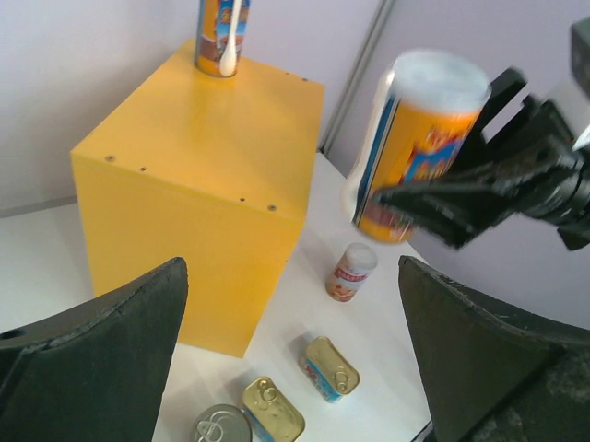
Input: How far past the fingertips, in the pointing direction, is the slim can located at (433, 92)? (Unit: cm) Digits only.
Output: 11.5
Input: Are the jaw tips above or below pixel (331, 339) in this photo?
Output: above
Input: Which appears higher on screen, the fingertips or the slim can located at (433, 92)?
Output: the slim can located at (433, 92)
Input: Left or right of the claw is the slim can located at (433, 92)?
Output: right
